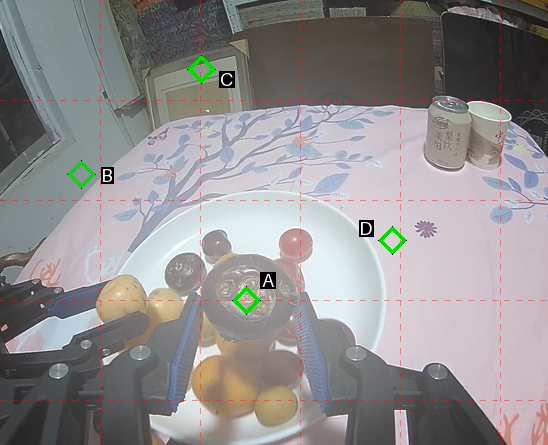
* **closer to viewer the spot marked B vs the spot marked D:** spot marked D
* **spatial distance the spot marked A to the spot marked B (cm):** 146.0
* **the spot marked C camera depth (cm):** 121.4
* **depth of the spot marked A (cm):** 11.3
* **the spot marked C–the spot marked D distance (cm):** 130.6
